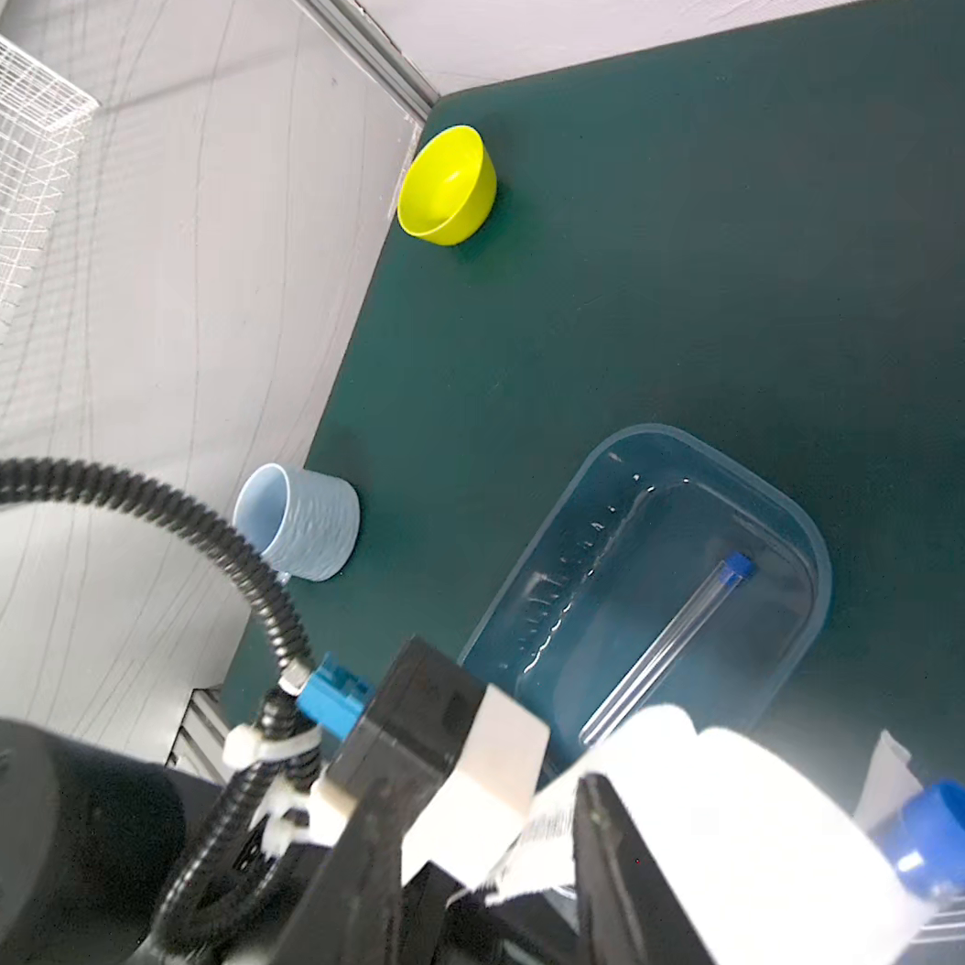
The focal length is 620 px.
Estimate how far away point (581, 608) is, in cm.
44.8
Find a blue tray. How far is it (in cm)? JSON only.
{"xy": [660, 505], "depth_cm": 43.3}
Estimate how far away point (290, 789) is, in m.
0.179
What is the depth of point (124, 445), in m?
0.612
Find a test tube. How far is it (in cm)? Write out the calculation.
Location: (733, 570)
Endpoints: (585, 744), (746, 555)
Apparent size = √((746 − 585)² + (744 − 555)²) = 248 px
Actual size ≈ 15.8 cm
Depth = focal length × actual size / apparent size = 620 × 15.8 / 248 = 39.5 cm
